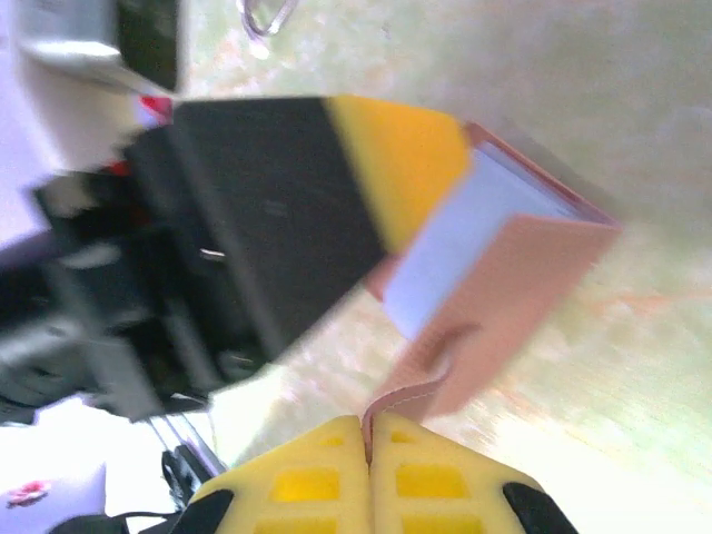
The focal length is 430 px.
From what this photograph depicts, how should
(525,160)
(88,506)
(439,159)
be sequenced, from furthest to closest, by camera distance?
1. (88,506)
2. (525,160)
3. (439,159)

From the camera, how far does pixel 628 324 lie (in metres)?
0.162

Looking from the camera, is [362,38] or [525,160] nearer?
[525,160]

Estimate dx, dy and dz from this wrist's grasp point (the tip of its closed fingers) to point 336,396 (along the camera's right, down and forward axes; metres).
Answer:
(-0.016, 0.047, 0.186)

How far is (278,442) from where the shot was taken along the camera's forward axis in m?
0.326

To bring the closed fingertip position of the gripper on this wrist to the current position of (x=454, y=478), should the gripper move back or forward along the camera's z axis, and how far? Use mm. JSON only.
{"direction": "back", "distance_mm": 24}

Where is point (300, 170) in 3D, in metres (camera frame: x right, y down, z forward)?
(-0.013, -0.021, 0.094)

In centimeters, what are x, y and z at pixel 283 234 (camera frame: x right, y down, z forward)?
(-1.6, -0.7, 9.3)

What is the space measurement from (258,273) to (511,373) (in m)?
0.145

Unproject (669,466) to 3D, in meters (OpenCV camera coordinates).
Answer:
(0.111, 0.071, 0.154)

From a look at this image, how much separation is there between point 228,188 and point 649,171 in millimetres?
151

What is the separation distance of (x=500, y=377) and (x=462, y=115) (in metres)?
0.127

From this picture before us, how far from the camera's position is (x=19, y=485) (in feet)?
1.845

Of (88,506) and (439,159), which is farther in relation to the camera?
(88,506)

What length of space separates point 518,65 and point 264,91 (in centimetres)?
21.0

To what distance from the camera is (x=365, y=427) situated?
0.276 ft

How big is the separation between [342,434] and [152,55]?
119 mm

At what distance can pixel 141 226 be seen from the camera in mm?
109

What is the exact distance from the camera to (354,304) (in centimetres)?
26.6

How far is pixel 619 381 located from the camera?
16.5cm

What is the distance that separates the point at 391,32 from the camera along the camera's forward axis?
244 millimetres

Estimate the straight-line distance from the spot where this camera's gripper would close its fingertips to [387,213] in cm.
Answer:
5.1

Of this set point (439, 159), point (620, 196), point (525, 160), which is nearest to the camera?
point (439, 159)

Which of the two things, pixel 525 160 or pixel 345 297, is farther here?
pixel 525 160

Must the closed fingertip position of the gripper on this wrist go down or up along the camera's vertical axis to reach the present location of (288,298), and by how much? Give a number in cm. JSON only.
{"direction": "up", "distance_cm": 3.0}

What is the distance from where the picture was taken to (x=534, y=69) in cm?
18.7
